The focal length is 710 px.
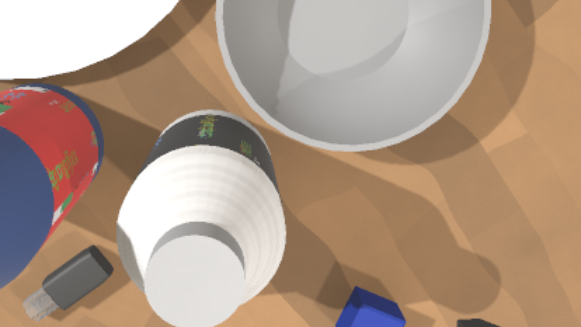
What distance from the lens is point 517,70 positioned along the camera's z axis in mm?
347

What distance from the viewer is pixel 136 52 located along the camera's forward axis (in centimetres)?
33.2

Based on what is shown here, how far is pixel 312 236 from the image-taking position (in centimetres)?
35.9

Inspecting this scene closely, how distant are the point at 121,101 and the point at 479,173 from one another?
0.180 m

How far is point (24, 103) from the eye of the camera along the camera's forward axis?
279 mm

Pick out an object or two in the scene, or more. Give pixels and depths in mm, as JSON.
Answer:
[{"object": "block", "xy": [369, 324], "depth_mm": 346}, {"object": "bowl", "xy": [352, 14], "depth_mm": 331}, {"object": "plug", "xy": [69, 284], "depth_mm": 341}]

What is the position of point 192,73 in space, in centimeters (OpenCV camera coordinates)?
(-4.6, -4.3, 33.6)

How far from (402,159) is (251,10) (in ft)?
0.345

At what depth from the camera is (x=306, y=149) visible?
1.143 feet

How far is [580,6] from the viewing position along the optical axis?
13.47 inches

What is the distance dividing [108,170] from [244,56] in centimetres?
9.0

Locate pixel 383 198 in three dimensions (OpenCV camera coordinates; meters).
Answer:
(0.047, 0.018, 0.357)

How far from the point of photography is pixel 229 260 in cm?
21.1

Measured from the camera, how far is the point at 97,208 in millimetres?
348
